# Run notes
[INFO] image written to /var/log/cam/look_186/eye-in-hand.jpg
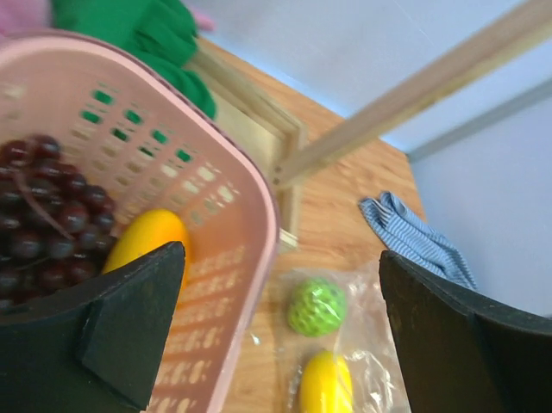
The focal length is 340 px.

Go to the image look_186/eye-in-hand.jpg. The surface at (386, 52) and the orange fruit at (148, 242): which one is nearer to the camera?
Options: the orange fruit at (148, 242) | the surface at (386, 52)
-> the orange fruit at (148, 242)
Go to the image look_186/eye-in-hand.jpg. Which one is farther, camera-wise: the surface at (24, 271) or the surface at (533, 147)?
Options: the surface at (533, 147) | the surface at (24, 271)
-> the surface at (533, 147)
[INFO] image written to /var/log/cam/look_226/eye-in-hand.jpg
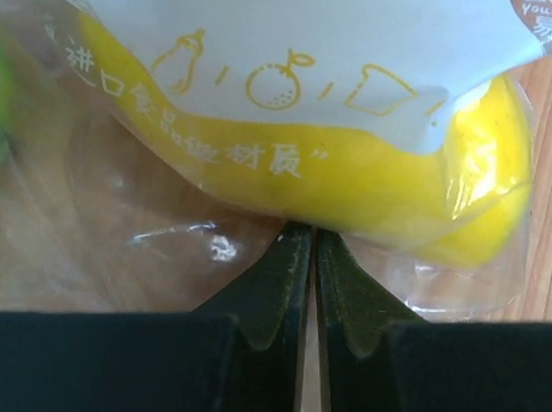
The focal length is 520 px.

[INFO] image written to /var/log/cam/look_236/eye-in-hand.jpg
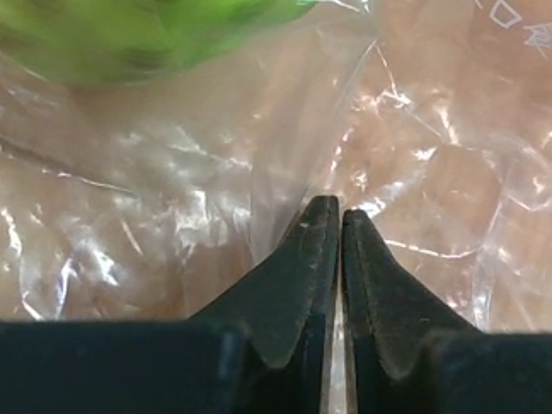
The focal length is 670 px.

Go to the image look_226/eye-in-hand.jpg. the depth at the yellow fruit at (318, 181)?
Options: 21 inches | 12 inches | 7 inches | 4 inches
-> 4 inches
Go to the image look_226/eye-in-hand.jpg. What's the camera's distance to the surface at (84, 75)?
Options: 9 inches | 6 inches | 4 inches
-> 4 inches
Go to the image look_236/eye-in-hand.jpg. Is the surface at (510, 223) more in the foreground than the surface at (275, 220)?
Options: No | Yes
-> No
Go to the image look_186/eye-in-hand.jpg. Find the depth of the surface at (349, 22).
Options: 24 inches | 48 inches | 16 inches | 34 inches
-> 24 inches
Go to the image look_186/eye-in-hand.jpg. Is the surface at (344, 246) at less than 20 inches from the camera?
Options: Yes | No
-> No
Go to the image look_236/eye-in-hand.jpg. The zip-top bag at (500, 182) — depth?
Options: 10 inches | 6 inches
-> 6 inches
